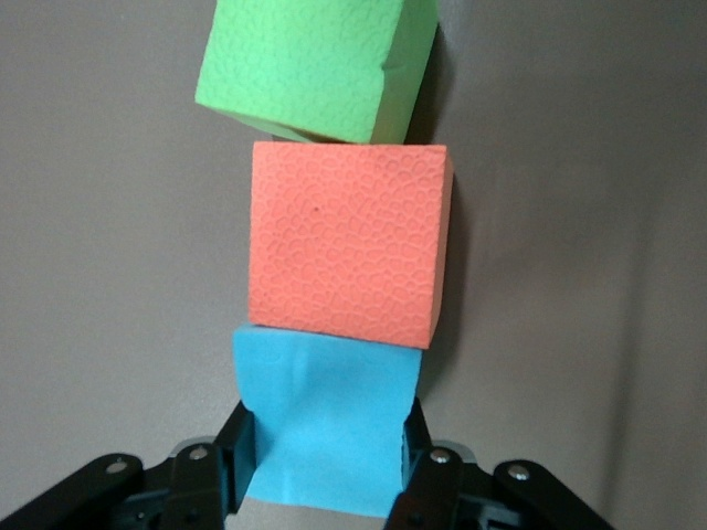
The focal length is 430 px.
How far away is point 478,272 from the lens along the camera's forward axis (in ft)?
0.629

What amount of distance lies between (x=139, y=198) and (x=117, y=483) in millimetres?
140

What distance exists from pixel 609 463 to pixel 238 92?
0.224m

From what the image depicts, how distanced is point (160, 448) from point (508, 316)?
0.188 meters

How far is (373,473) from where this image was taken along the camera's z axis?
0.463 feet

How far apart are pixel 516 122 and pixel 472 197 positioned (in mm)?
36

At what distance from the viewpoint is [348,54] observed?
129 mm

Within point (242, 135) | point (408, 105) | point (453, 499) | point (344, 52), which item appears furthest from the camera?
point (242, 135)

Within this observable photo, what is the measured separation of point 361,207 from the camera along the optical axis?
0.134m

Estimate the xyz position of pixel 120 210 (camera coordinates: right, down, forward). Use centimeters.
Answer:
(-11.3, -2.9, 20.4)

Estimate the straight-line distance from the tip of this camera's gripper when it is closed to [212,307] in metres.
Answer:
0.085

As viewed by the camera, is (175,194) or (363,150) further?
(175,194)

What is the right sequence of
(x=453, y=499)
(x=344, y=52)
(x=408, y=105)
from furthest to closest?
(x=408, y=105), (x=344, y=52), (x=453, y=499)

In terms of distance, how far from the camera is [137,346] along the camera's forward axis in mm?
214

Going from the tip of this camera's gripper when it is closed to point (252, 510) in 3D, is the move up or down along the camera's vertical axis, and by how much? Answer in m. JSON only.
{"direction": "down", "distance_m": 0.063}

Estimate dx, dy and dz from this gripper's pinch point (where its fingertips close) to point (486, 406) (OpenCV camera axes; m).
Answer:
(0.071, 0.002, 0.036)

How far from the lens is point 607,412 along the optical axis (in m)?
0.196

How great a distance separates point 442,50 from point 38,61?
0.184 metres

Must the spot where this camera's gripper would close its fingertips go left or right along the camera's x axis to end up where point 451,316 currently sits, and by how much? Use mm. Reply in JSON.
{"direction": "right", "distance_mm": 53}

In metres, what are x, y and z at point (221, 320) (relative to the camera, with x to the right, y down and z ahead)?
(-0.066, 0.025, 0.207)

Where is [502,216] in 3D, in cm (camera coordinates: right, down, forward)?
(6.3, -2.3, 18.7)

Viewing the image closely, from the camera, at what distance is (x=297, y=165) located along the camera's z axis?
136mm

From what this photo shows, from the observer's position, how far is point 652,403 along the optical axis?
193 mm

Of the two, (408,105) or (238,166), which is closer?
(408,105)

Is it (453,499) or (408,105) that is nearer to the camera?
(453,499)

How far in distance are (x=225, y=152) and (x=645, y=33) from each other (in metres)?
0.182

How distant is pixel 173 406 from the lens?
0.714 ft
